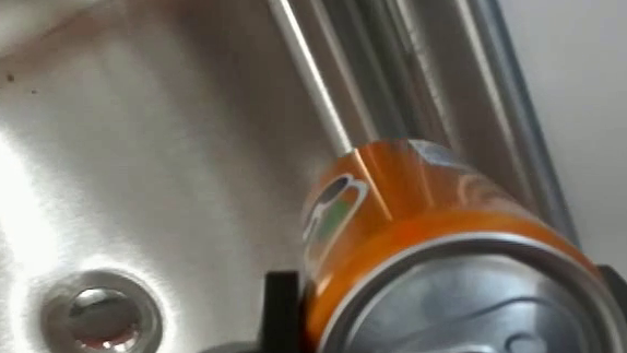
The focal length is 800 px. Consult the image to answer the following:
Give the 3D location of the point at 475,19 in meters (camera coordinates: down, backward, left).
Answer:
(-0.054, -0.286, -0.056)

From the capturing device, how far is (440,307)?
0.455ft

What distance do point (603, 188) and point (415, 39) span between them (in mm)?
103

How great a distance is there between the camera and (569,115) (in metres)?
0.317

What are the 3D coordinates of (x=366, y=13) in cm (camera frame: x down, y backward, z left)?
(-5.8, -29.5, -1.9)

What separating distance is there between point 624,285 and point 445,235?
0.041 m

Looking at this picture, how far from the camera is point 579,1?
303 millimetres

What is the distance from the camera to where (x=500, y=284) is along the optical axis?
13.9 cm

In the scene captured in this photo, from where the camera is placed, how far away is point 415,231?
0.140m

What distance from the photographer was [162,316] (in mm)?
373

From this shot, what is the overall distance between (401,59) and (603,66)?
79 millimetres

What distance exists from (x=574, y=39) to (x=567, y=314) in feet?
0.630

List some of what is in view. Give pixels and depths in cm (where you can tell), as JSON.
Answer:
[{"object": "round metal drain", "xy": [102, 321]}, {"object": "silver lid", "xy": [471, 324], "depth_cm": 13.9}]

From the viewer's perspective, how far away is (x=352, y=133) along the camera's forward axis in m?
0.320

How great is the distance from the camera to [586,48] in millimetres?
308
